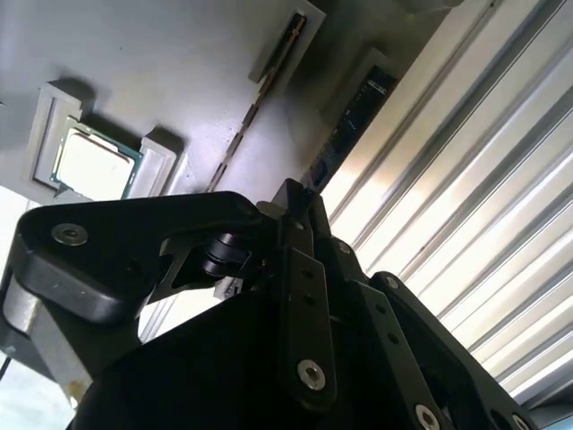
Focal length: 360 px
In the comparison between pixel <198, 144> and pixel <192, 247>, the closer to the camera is pixel <192, 247>.
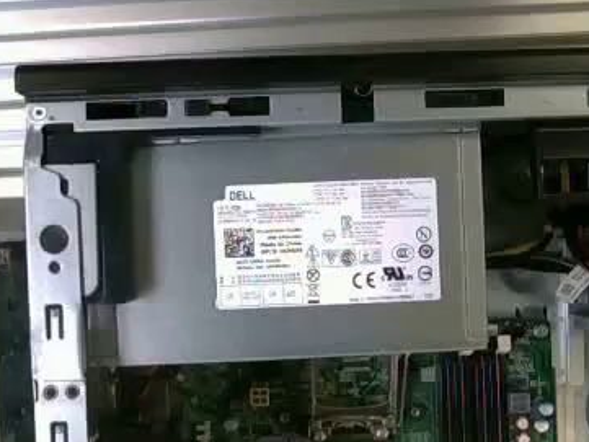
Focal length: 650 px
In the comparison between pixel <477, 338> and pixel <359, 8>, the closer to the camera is pixel <477, 338>.
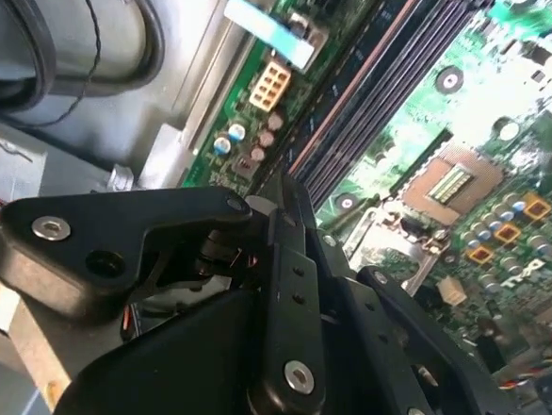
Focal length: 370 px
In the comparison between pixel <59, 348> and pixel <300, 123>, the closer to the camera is pixel <59, 348>.
